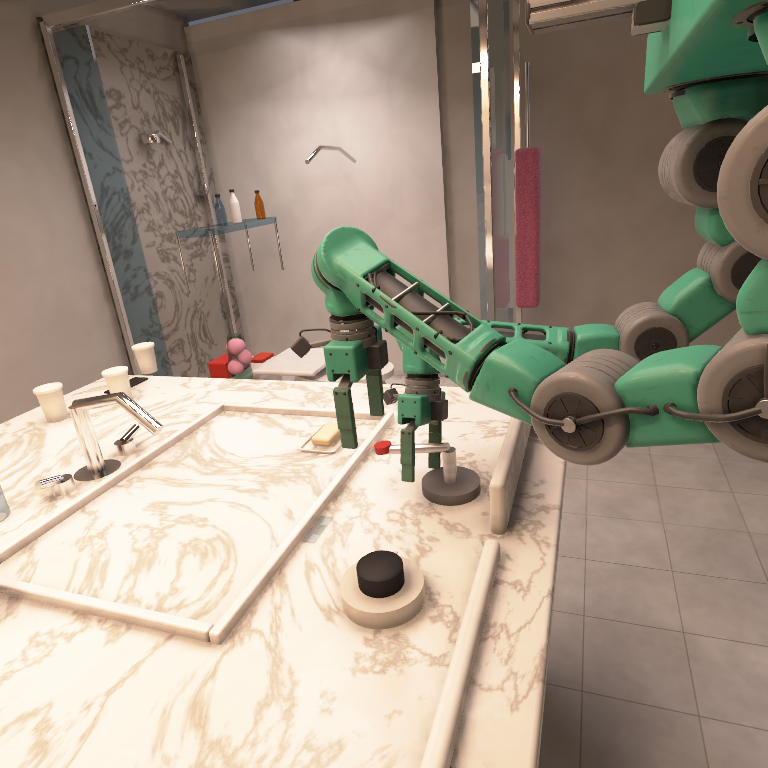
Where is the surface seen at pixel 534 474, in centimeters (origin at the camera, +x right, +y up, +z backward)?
(29.1, -17.5, -106.7)

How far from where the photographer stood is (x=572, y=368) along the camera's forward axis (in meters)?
0.544

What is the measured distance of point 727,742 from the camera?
4.655 ft

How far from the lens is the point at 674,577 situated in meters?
1.982

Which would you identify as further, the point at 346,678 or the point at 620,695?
the point at 620,695

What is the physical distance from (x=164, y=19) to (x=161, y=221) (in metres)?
1.349

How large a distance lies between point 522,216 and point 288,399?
2215mm

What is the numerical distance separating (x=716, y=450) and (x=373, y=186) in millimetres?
2643

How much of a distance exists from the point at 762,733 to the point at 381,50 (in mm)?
3774

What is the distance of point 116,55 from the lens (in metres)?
3.306

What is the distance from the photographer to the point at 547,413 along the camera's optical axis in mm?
558

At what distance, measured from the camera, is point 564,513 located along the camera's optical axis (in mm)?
2403

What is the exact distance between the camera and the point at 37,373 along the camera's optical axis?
2924 millimetres

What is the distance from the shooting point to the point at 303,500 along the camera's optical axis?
41.66 inches

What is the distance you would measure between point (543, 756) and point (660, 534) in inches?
43.56

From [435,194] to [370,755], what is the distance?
139.33 inches

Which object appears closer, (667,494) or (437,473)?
(437,473)

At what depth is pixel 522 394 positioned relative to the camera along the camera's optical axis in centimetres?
58.9

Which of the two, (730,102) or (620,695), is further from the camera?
(620,695)

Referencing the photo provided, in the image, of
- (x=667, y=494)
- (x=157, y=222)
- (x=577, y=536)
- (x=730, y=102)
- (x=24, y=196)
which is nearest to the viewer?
(x=730, y=102)

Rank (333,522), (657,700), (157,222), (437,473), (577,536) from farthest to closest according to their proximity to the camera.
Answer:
(157,222) > (577,536) > (657,700) > (437,473) > (333,522)

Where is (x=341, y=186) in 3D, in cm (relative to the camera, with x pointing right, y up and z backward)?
(-29.9, 138.9, -388.1)

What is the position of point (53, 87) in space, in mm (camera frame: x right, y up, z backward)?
(-1770, 1588, -2955)
